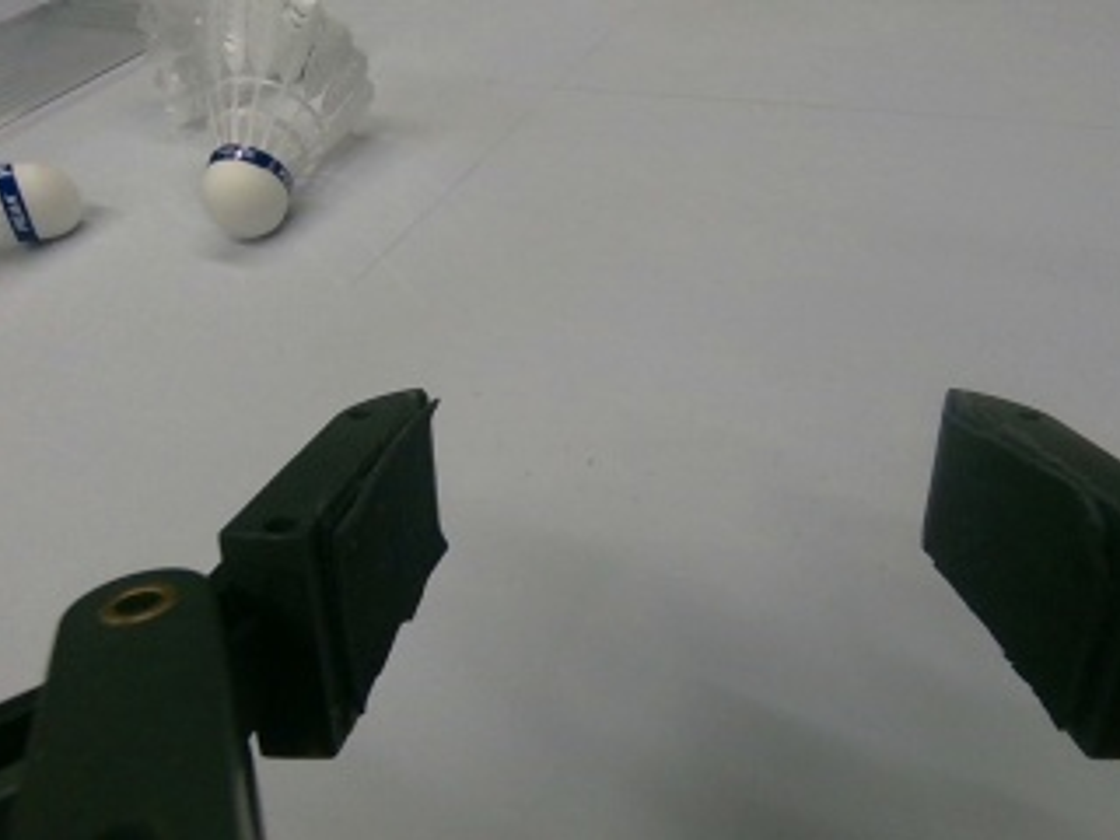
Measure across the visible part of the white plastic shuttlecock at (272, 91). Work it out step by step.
Physical size ~ 5.8 cm
Endpoints: (206, 118), (362, 56)
Size in the image = sqrt((362 - 206)**2 + (118 - 56)**2) = 168 px
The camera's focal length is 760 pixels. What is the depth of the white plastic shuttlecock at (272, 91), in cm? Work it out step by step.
Depth = focal length * physical size / size in the image = 760 * 5.8 / 168 = 26.2 cm
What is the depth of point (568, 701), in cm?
13.2
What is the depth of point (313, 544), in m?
0.067
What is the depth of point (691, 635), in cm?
13.8
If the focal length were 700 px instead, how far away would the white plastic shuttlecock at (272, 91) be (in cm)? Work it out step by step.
Depth = focal length * physical size / size in the image = 700 * 5.8 / 168 = 24.2 cm
